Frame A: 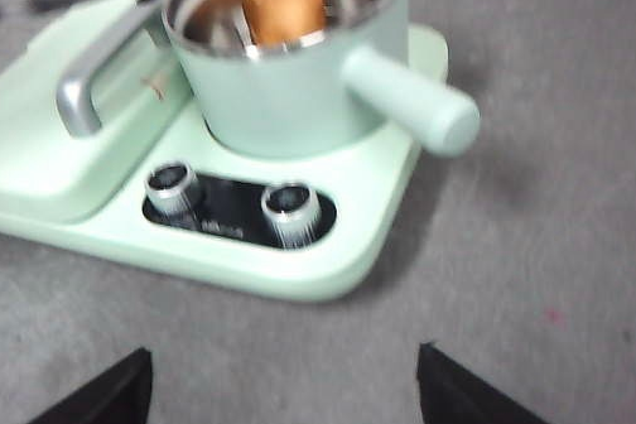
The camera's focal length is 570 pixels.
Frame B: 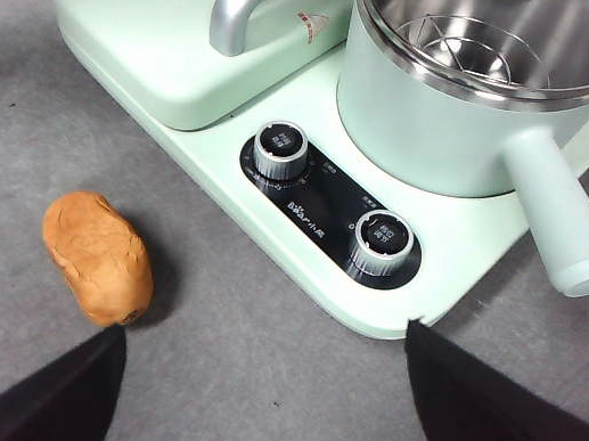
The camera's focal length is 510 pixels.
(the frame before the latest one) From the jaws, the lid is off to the left as seen in the photo.
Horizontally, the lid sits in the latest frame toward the right.
